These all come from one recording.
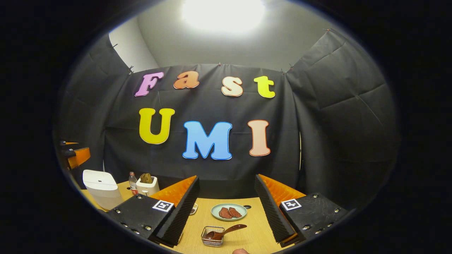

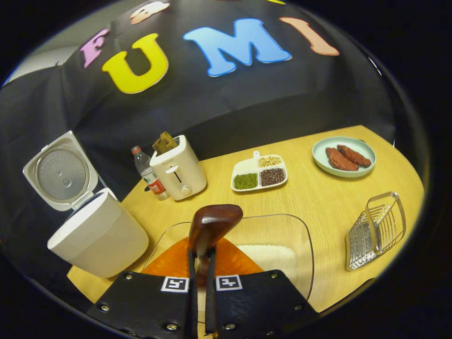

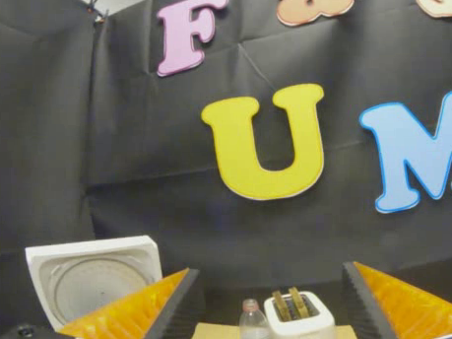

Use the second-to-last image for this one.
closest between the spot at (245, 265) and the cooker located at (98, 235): The spot at (245, 265)
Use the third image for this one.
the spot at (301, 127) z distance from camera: 803 mm
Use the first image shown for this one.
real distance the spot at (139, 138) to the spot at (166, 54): 2738 mm
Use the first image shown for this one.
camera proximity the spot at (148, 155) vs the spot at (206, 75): The spot at (148, 155)
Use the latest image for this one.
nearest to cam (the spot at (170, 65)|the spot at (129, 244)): The spot at (129, 244)
